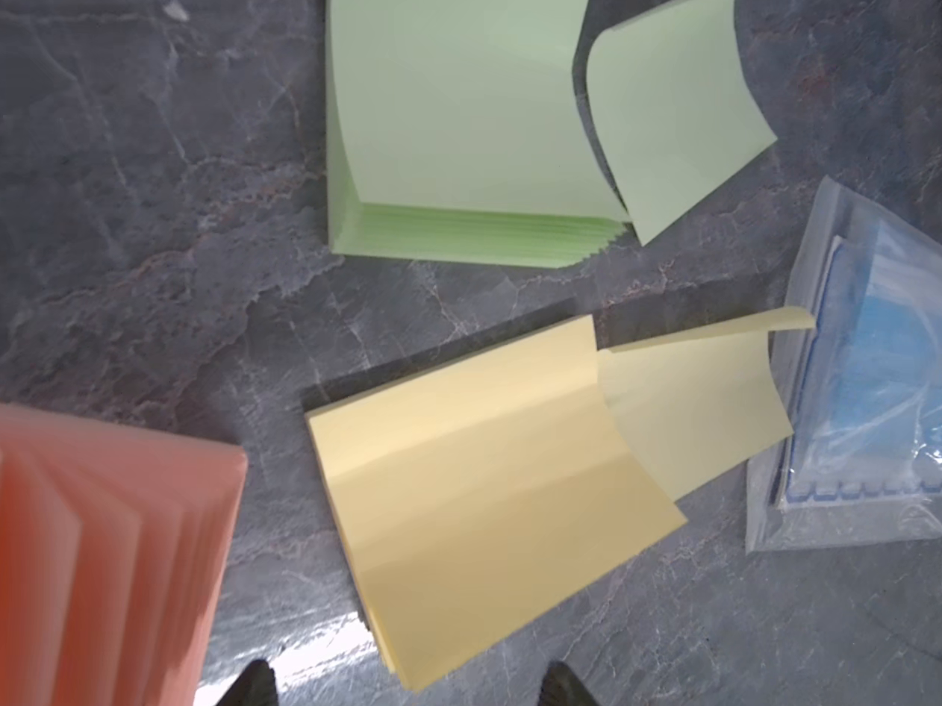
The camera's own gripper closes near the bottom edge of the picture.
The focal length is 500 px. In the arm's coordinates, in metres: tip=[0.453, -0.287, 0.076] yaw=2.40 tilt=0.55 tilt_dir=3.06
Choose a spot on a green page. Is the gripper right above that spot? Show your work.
Green page: pixel (679, 141)
Going straight down, the gripper lands at: (311, 561)
Offset right in the picture ≈ 0.135 m
Offset up in the picture ≈ 0.125 m
Picture right, in the arm's axes = (cos(yaw), sin(yaw)) = (cos(2.40), sin(2.40)) = (-0.737, 0.675)
Picture up, in the arm's axes = (-sin(yaw), cos(yaw)) = (-0.675, -0.737)
Move = offset right · picture right + offset up · picture up = 0.135 · (-0.737, 0.675) + 0.125 · (-0.675, -0.737) = (-0.184, -0.001) m
Goal = tip + move = (0.453, -0.287) + (-0.184, -0.001) = (0.269, -0.288) m
Length of the move = √((-0.184)² + (-0.001)²) = 0.184 m
Lined up (within 0.02 m)? 0.184 ≥ 0.02, so no
